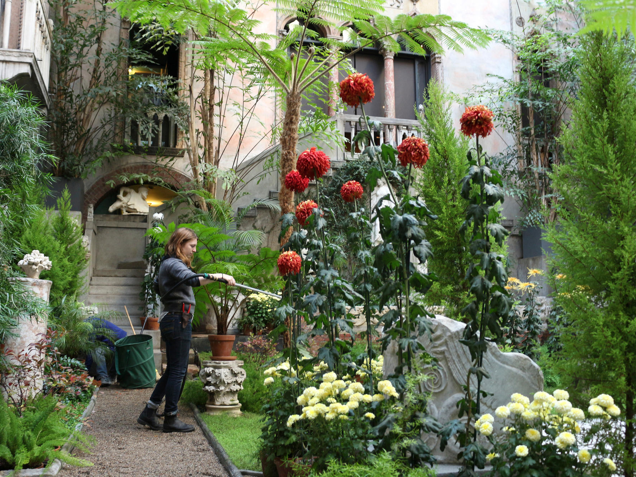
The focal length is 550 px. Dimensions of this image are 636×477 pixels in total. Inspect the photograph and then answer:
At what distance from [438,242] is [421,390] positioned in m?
3.31

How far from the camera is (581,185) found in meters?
3.33

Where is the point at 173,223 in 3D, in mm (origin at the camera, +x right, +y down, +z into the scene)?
(-2096, -213, 7941)

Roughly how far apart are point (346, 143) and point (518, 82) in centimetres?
482

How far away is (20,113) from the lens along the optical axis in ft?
14.2

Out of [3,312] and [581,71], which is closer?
[581,71]

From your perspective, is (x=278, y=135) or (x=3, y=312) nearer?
(x=3, y=312)

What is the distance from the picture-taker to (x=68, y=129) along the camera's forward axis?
1113cm

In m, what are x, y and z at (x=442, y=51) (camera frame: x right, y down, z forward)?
(1.54, -2.32, 6.83)

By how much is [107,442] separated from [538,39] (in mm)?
11461

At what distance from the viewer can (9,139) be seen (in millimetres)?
4268

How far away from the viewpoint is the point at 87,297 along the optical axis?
10.5 meters

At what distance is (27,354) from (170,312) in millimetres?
1182

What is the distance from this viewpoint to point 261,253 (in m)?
7.01

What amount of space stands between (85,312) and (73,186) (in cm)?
444

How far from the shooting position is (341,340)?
3.36 m

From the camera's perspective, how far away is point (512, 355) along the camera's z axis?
11.3 ft

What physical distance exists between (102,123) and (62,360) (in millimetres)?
7030

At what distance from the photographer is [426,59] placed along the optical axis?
14005 mm

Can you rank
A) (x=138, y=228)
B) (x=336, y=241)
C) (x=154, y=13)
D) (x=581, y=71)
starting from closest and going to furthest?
(x=581, y=71) → (x=154, y=13) → (x=336, y=241) → (x=138, y=228)

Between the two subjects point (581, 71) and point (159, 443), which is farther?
point (159, 443)

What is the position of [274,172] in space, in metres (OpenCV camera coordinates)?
(-0.87, -1.32, 11.00)

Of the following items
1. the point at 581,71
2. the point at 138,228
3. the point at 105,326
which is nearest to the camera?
the point at 581,71
